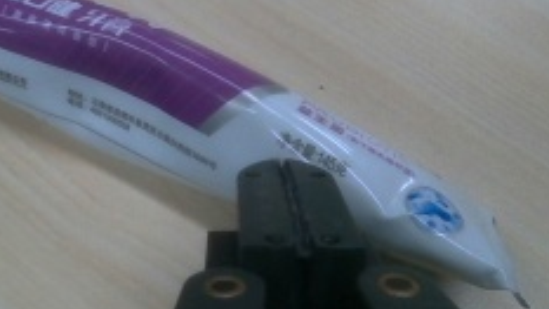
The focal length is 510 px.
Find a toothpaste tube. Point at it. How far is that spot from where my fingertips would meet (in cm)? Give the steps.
Where the fingertips would meet: pixel (272, 197), depth ≈ 11.2 cm
Toothpaste tube: pixel (128, 86), depth ≈ 12.4 cm
Ahead = object depth - fingertip depth = 12.4 - 11.2 = 1.2 cm
Right of the fingertips ≈ -3.4 cm
Down from the fingertips ≈ -2.6 cm
Straight-line distance = √(ahead² + right² + down²) = √(1.2² + (-3.4)² + (-2.6)²) = 4.4 cm
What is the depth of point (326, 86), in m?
0.154
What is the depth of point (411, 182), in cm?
9.7
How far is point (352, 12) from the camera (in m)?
0.164
